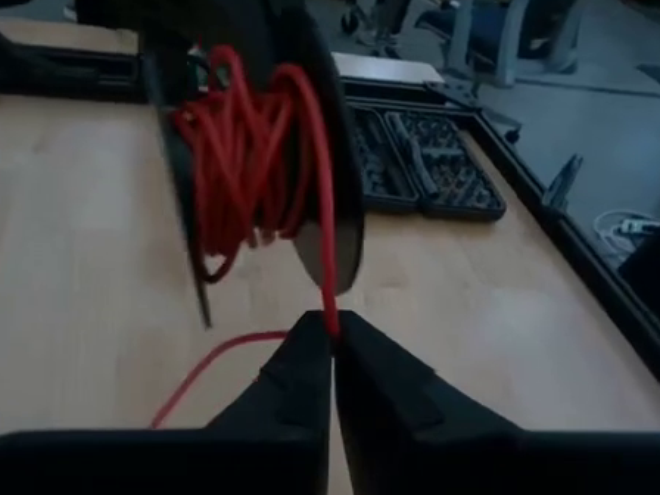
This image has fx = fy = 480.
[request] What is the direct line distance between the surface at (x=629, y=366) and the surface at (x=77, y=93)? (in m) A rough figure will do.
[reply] roughly 0.54 metres
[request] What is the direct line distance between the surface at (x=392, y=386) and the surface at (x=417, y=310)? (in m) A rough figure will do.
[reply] roughly 0.31 metres
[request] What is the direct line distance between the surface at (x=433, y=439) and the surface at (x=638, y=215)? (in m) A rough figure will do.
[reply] roughly 2.53 metres
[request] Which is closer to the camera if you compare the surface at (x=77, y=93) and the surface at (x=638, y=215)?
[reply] the surface at (x=77, y=93)
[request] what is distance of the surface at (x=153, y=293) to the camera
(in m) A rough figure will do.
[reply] roughly 0.32 metres
